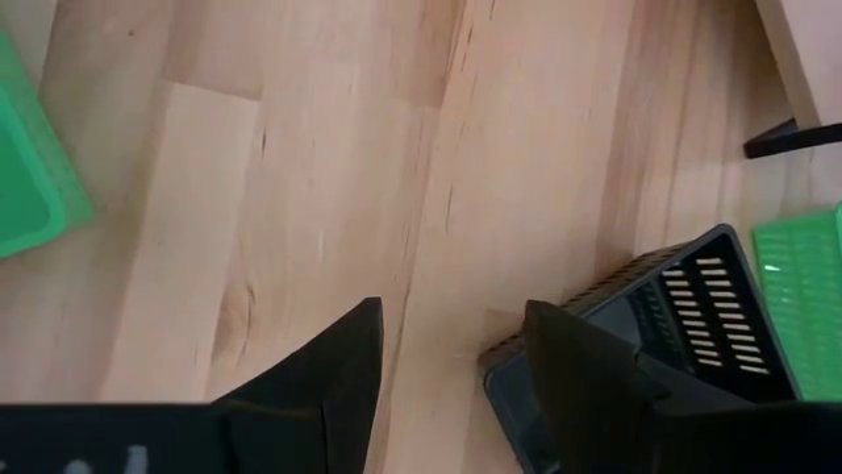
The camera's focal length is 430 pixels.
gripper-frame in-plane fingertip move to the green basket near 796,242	221 millimeters right; 36 millimeters down
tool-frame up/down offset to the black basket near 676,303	72 millimeters down
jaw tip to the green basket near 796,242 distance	269 millimeters
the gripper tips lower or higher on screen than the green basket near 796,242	lower
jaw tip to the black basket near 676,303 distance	214 millimeters
